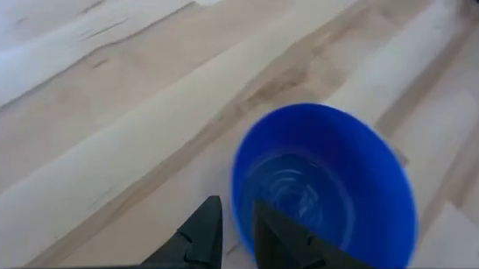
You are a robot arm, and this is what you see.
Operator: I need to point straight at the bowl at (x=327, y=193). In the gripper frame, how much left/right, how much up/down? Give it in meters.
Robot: 0.073 meters right, 0.040 meters down
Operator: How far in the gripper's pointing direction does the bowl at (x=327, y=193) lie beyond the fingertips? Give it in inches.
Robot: 3.7 inches
